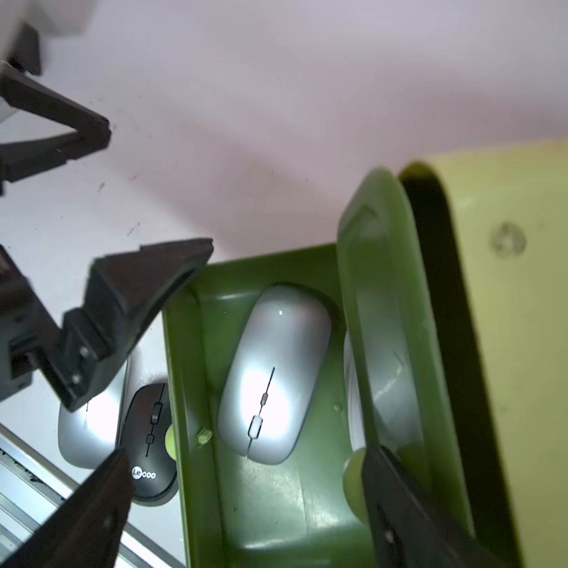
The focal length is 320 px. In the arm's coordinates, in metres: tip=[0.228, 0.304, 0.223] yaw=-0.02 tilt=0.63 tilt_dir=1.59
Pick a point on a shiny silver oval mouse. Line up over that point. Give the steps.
Shiny silver oval mouse: pixel (273, 374)
Where the gripper would land: (259, 396)
Error right in the picture ≈ 0.010 m
Error up in the picture ≈ 0.014 m
Picture right, in the arm's axes = (cos(yaw), sin(yaw)) = (cos(-0.02), sin(-0.02)) = (1.000, -0.020)
Picture up, in the arm's axes = (-sin(yaw), cos(yaw)) = (0.020, 1.000)
Move = error right × picture right + error up × picture up = 0.010 × (1.000, -0.020) + 0.014 × (0.020, 1.000) = (0.010, 0.014) m
Target = tip + move = (0.228, 0.304) + (0.010, 0.014) = (0.238, 0.318) m
Length of the move = √(0.010² + 0.014²) = 0.017 m
Lined up already (within 0.02 m)? 0.017 < 0.02, so yes
